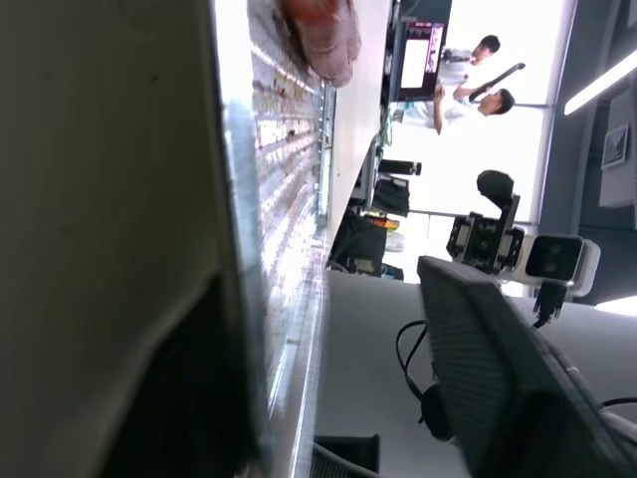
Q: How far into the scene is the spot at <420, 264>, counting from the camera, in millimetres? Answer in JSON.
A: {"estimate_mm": 108}
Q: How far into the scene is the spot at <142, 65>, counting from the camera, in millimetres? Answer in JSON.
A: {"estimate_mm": 78}
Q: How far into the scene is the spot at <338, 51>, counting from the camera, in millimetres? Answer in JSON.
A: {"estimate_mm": 150}
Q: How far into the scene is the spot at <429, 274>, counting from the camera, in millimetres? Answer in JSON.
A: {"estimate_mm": 97}
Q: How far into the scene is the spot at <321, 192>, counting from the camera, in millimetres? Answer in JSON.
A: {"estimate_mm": 227}
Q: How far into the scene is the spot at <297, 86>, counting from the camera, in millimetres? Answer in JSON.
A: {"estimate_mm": 159}
